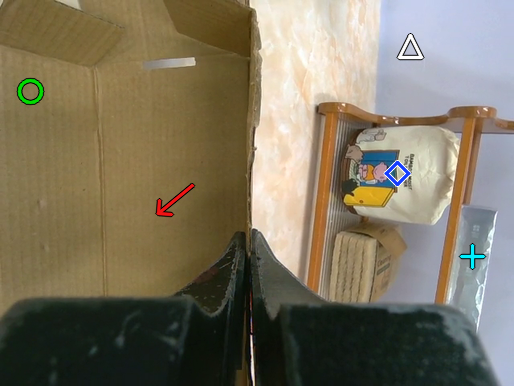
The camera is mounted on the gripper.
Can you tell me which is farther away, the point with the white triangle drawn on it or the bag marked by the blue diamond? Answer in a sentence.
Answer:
When the point with the white triangle drawn on it and the bag marked by the blue diamond are compared by camera distance, the farther is the point with the white triangle drawn on it.
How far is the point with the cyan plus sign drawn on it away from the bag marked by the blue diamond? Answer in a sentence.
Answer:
Measured point to point, the point with the cyan plus sign drawn on it and the bag marked by the blue diamond are 13.8 centimeters apart.
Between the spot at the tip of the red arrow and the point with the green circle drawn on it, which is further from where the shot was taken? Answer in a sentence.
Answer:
Out of the point with the green circle drawn on it and the spot at the tip of the red arrow, the one further from the camera is the spot at the tip of the red arrow.
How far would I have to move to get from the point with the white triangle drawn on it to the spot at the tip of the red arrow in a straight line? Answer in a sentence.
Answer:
The vector from the point with the white triangle drawn on it to the spot at the tip of the red arrow has a length of 50.8 centimeters.
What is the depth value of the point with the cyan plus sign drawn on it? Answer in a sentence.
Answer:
From where the picture was taken, the point with the cyan plus sign drawn on it is about 37.6 centimeters away.
